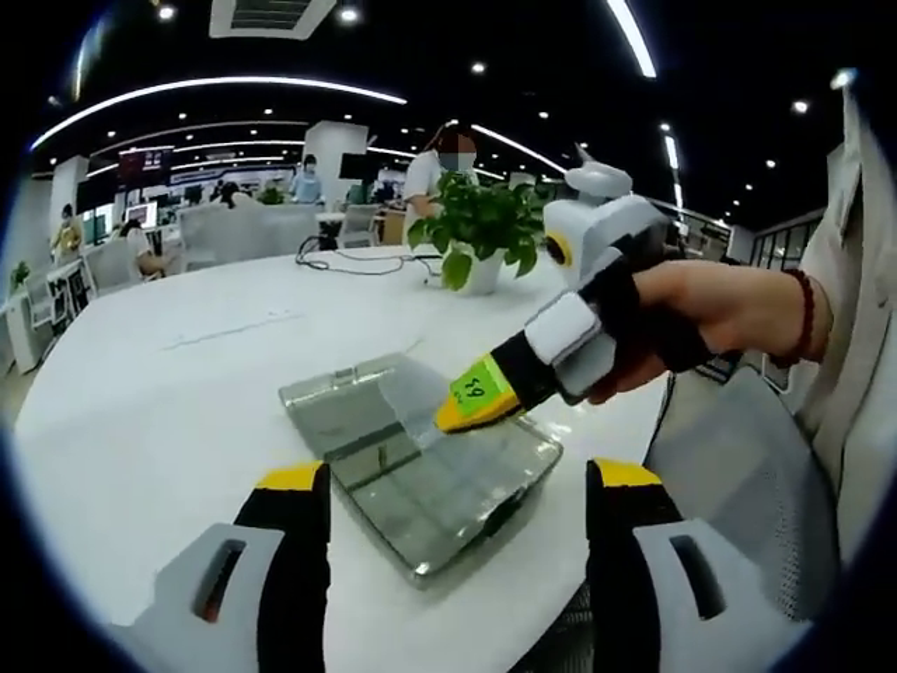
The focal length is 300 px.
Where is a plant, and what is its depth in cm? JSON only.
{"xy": [494, 218], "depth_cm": 62.8}
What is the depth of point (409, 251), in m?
1.220
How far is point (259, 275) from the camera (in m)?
0.712
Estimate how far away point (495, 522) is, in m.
0.167
